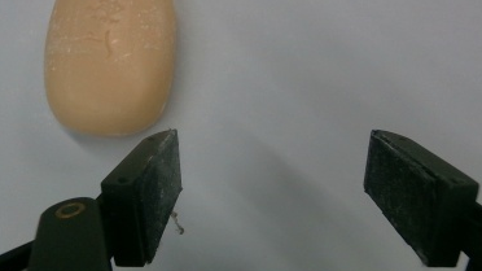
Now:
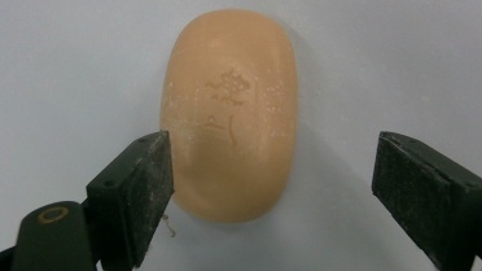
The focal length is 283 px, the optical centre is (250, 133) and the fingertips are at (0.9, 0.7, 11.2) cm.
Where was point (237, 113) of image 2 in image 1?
[113, 29]
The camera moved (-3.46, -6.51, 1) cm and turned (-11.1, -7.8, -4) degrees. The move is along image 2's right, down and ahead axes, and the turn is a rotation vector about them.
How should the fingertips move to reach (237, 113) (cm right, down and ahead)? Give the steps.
Same point in image 1: (113, 29)
Lens distortion: small
With the camera's turn undone = (113, 29) rotated by (11.1, 7.8, 4) degrees = (157, -40)
Disparity in y = -40 − 113 = -153 px
Pixels from centre = -40 − 133 = -173 px
Depth = (focal length × move down − pixels from centre × move ahead) ÷ disparity = (283 × (-6.51) − (-173) × 1) ÷ (-153) = (-1842.33 − (-173)) ÷ (-153) = -1669.33 ÷ (-153) = 10.9 cm
Right of the camera = (x − centre x) × depth ÷ focal length = (237 − 250) × 10.9 ÷ 283 = -0.5 cm
Down from the camera = (y − centre y) × depth ÷ focal length = (113 − 133) × 10.9 ÷ 283 = -0.8 cm
Offset = (right, down, depth) − fingertips = (-0.5, -0.8, 10.9) − (0.9, 0.7, 11.2) = (-1.4, -1.5, -0.3) cm
Between the fingers? maybe
